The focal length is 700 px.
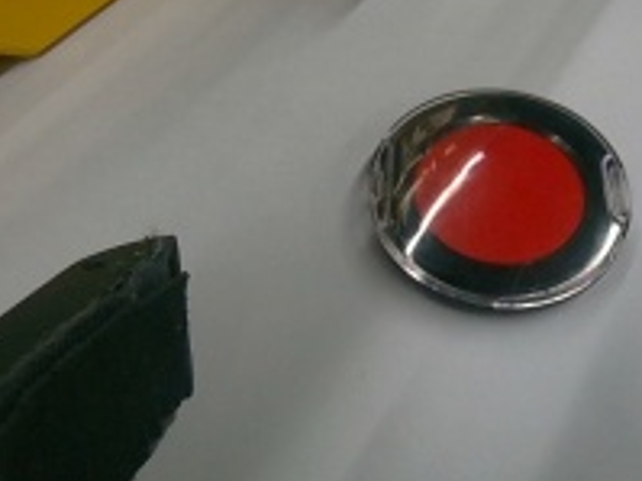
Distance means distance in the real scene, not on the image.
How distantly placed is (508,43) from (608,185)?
6.3 cm

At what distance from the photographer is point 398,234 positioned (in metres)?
0.157

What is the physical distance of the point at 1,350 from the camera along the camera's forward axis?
2.69 inches

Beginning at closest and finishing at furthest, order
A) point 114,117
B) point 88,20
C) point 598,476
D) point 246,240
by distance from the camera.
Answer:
point 598,476 → point 246,240 → point 114,117 → point 88,20

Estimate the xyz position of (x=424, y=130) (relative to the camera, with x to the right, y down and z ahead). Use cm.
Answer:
(2.6, -2.7, 17.1)

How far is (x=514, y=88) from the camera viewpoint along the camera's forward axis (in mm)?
189

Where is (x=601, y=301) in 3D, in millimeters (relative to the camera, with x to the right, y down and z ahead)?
(63, 14, 150)

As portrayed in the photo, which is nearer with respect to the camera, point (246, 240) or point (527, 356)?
point (527, 356)

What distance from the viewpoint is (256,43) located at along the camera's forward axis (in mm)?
205

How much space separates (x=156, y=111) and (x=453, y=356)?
0.102m

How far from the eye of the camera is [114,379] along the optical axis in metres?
0.076

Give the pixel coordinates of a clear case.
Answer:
[501, 201]

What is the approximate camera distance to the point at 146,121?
0.191 meters

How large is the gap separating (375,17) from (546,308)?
0.349 ft

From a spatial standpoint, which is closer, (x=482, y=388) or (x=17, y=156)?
(x=482, y=388)

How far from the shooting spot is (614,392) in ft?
0.455

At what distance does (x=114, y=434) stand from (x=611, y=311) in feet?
0.365

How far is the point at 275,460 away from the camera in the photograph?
0.140m
